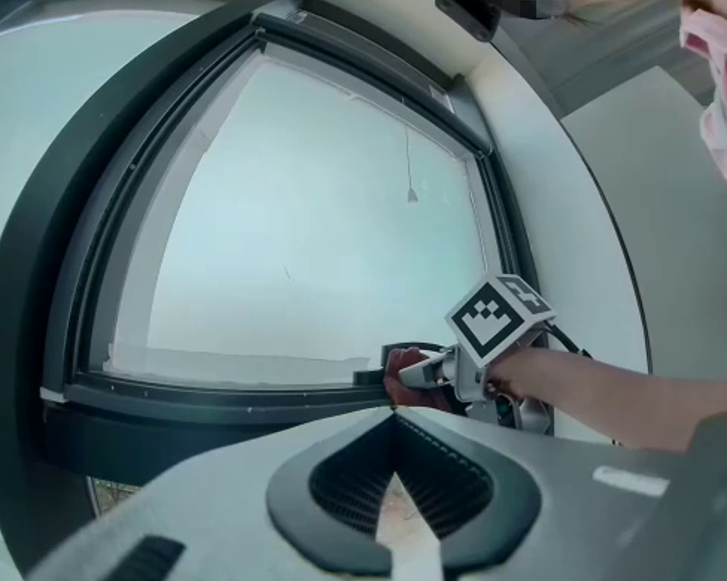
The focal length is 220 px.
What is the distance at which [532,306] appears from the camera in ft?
0.56

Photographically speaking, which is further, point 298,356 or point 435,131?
point 435,131

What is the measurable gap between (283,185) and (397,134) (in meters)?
0.41

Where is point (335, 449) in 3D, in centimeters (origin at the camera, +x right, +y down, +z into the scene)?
(-1.1, 5.6, 7.0)

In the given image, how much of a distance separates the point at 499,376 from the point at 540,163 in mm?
783

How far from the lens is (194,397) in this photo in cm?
18.6

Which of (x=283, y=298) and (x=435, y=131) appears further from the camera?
(x=435, y=131)

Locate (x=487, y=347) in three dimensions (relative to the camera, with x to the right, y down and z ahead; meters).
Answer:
(0.107, 0.050, 0.174)

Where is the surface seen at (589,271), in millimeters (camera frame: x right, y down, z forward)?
(584, -57, 424)

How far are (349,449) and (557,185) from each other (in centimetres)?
83.5

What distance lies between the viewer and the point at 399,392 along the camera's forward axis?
0.28 metres

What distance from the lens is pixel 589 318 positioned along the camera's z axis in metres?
0.41

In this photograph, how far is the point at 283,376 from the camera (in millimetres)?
292

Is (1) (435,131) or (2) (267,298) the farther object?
(1) (435,131)

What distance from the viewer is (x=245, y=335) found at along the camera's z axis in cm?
28.4

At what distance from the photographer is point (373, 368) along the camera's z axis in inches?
13.84

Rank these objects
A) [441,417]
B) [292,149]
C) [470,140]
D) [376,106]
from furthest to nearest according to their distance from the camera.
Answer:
[470,140] > [376,106] > [292,149] > [441,417]

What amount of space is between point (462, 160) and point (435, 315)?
25.27 inches

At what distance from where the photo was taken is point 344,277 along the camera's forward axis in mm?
379

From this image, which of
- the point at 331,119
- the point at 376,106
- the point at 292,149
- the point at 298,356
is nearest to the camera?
the point at 298,356

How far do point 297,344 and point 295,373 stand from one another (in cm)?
4.0

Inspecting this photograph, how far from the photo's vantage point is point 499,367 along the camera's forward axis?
185mm

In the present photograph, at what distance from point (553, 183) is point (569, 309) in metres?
0.40
